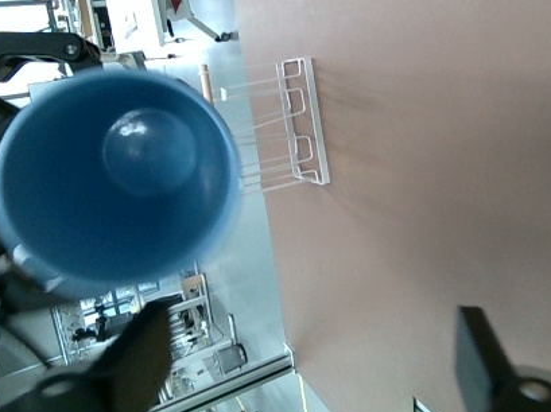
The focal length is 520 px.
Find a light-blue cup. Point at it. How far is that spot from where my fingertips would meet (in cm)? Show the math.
Where the fingertips would meet: pixel (318, 321), depth: about 16.4 cm
Light-blue cup: pixel (113, 177), depth: about 23.5 cm
Forward = object depth - fingertip depth = 23.5 - 16.4 = 7.1 cm
Right of the fingertips: about -9.7 cm
Down from the fingertips: about -3.9 cm
Total distance = sqrt(forward^2 + right^2 + down^2) = sqrt(7.1^2 + (-9.7)^2 + (-3.9)^2) = 12.6 cm
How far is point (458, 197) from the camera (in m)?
0.632
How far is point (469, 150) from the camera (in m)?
0.599
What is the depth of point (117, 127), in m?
0.236
